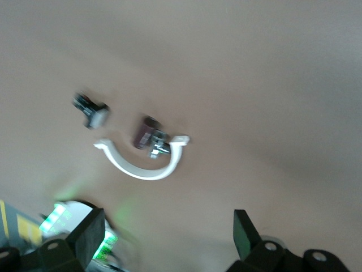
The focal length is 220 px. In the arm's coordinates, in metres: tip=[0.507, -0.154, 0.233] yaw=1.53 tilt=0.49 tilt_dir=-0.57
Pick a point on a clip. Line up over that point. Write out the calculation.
Clip: pixel (148, 174)
Spot straight below the gripper: (213, 107)
Offset right in the image ≈ -0.129 m
Offset up in the image ≈ -0.159 m
Image right, in the arm's axes = (cos(yaw), sin(yaw)) = (cos(1.53), sin(1.53)) = (0.041, 0.999)
Image up, in the arm's axes = (-sin(yaw), cos(yaw)) = (-0.999, 0.041)
Move = offset right × image right + offset up × image up = -0.129 × (0.041, 0.999) + (-0.159) × (-0.999, 0.041) = (0.154, -0.135) m
Target = tip + move = (0.507, -0.154) + (0.154, -0.135) = (0.661, -0.289) m
Distance to move = √(0.154² + (-0.135)²) = 0.205 m
Already lined up (within 0.02 m)? 0.205 ≥ 0.02, so no
